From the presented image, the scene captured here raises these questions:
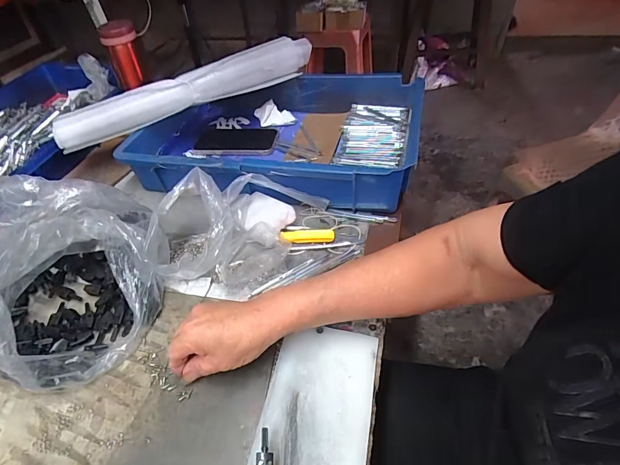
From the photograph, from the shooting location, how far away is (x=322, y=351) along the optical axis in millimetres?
365

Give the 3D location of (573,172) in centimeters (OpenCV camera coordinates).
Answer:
(59.3, -13.5, 90.9)

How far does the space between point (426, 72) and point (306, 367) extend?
73.08 inches

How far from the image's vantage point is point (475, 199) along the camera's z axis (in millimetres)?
1403

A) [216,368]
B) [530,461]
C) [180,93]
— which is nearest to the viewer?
[530,461]

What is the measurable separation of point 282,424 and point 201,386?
9.0 cm

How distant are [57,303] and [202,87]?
1.238ft

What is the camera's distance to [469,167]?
151.8 centimetres

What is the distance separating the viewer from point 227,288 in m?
0.438

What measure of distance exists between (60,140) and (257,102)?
33.7 centimetres

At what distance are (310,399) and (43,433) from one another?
0.253 meters

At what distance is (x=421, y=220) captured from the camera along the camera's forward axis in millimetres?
1411

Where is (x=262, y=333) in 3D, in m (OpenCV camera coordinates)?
(-0.043, 0.089, 0.325)

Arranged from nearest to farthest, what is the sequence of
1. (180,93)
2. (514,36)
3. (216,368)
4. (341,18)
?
(216,368)
(180,93)
(341,18)
(514,36)

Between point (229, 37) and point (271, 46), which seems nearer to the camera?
point (271, 46)

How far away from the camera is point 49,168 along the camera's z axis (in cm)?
61.1

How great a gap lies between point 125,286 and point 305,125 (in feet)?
1.325

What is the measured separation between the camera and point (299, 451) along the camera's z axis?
30.5 centimetres

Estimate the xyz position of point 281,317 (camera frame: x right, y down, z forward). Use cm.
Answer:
(-2.6, 7.6, 33.0)

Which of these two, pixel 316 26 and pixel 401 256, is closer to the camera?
pixel 401 256

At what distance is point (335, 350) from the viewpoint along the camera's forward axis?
365mm

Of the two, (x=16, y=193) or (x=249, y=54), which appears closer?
(x=16, y=193)

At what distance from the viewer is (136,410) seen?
0.341 metres
